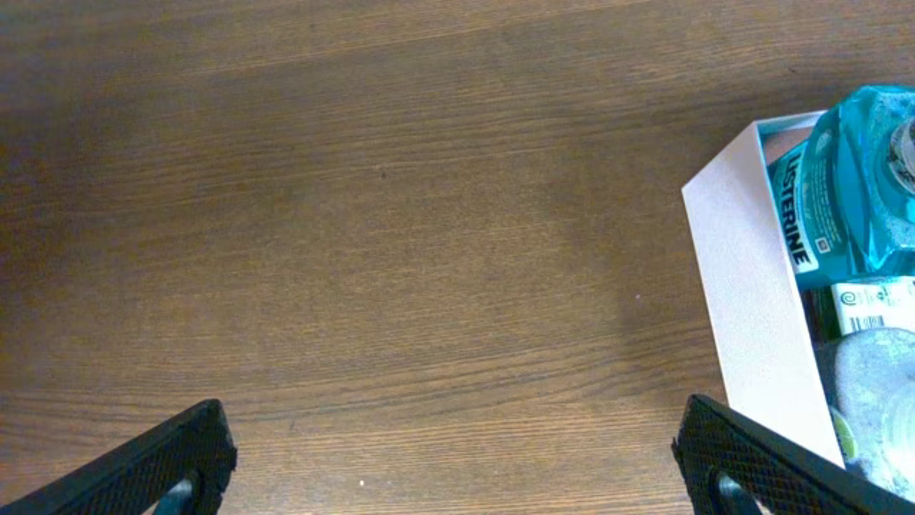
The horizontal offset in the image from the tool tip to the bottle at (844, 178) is 0.15 metres right.
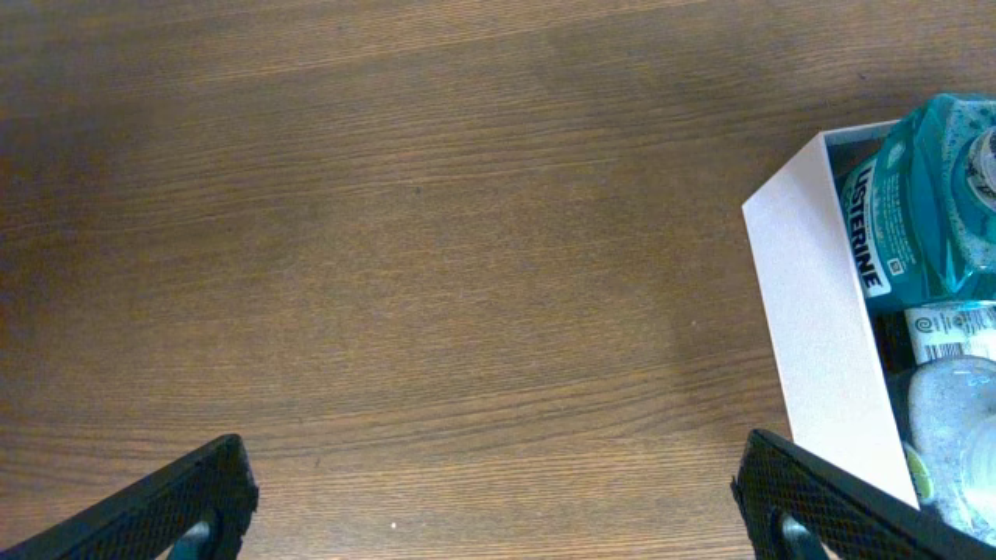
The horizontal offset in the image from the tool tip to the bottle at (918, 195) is 0.15 metres right.
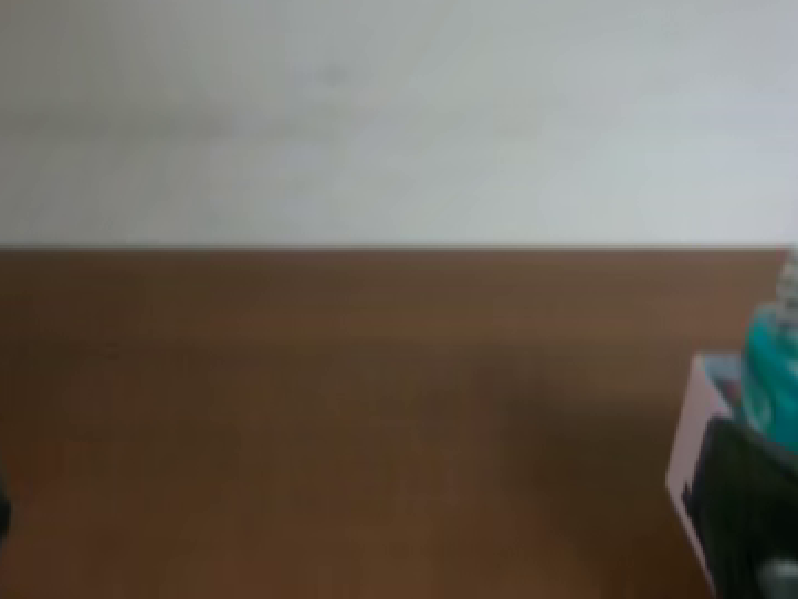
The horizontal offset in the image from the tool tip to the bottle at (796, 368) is 0.19 metres right.
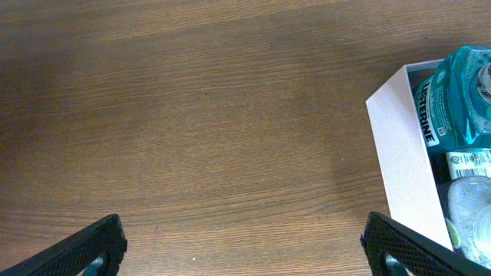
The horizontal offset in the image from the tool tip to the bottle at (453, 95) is 0.15 metres right.
